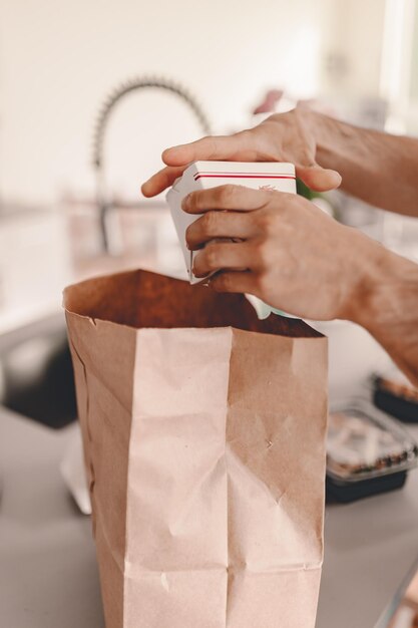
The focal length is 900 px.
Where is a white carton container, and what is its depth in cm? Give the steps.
Location: (223, 178)
Edges: (171, 215), (292, 164)
Apparent span = sqrt((292 - 171)**2 + (215 - 164)**2) = 131 px
Real span ~ 13.1 cm
Distance from the camera = focal length * real span / apparent span = 900 * 13.1 / 131 = 90.0 cm
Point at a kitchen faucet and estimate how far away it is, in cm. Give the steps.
Location: (103, 126)
Edges: (101, 243), (163, 78)
Apparent span = sqrt((163 - 101)**2 + (243 - 78)**2) = 176 px
Real span ~ 29.1 cm
Distance from the camera = focal length * real span / apparent span = 900 * 29.1 / 176 = 148.8 cm
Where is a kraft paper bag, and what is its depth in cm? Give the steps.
Location: (199, 453)
Edges: (160, 276), (239, 625)
Apparent span = sqrt((239 - 160)**2 + (625 - 276)**2) = 358 px
Real span ~ 33.8 cm
Distance from the camera = focal length * real span / apparent span = 900 * 33.8 / 358 = 85.0 cm
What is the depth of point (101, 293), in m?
0.979
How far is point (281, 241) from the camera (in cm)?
84.8
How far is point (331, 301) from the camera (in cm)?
86.9
